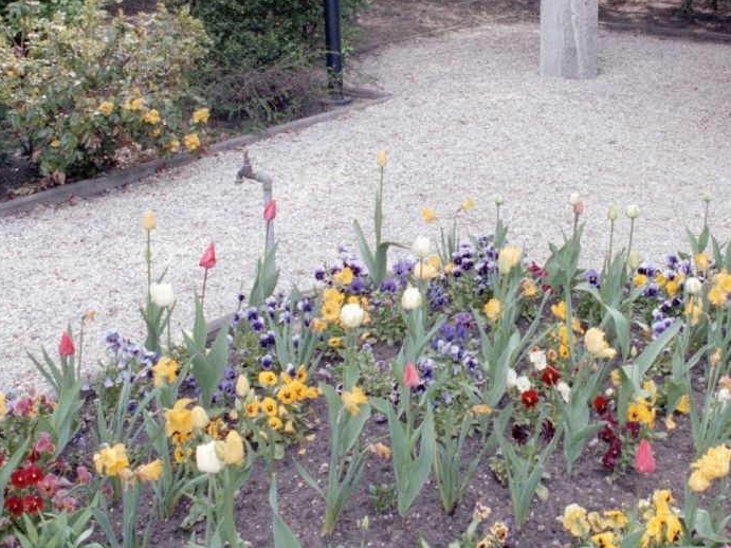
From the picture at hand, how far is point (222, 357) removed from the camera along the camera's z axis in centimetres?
278

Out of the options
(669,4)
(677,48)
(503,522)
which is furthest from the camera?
(669,4)

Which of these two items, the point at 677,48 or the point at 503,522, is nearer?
the point at 503,522

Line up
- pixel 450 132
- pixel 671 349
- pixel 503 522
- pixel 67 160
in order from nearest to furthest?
1. pixel 503 522
2. pixel 671 349
3. pixel 67 160
4. pixel 450 132

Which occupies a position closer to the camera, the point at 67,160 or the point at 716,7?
the point at 67,160

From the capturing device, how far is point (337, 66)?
24.0ft

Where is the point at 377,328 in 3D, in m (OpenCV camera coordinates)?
(0.04, 0.18, 3.43)

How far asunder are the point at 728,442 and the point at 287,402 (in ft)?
3.92

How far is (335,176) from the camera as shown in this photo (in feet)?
18.8

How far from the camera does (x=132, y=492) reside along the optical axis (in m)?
2.22

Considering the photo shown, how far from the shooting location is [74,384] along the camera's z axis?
2.63 meters

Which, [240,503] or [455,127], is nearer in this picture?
[240,503]

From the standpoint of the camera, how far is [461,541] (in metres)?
2.34

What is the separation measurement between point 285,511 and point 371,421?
47cm

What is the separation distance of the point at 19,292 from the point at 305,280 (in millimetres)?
1130

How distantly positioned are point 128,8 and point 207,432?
7.77 m

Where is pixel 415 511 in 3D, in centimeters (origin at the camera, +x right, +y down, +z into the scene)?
(13, 57, 250)

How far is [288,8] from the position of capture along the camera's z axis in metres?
7.43

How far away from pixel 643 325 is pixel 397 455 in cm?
113

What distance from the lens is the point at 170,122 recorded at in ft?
19.4

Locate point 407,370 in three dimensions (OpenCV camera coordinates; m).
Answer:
(0.09, 0.20, 2.09)

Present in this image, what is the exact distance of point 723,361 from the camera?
2.94 metres

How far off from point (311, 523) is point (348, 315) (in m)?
0.57
